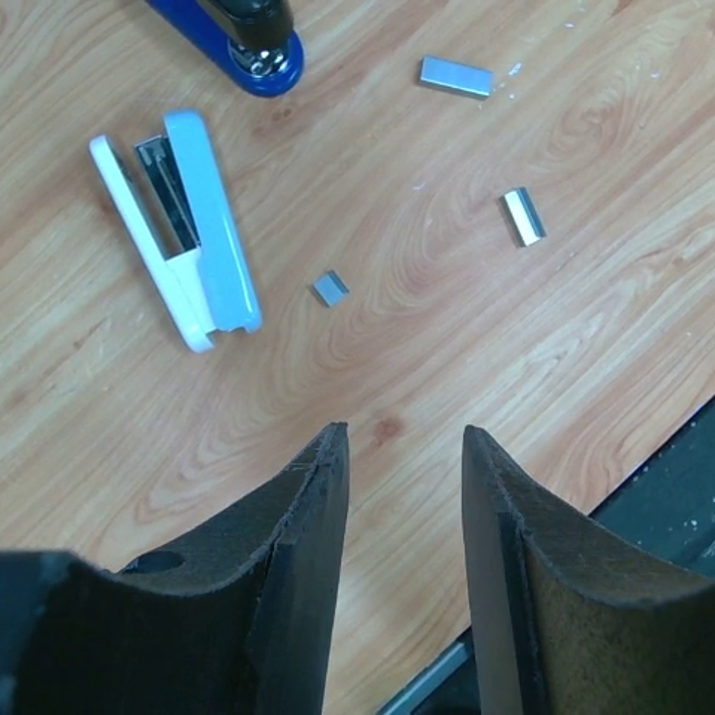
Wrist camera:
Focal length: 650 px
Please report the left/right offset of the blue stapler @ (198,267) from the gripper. left 9.4 centimeters
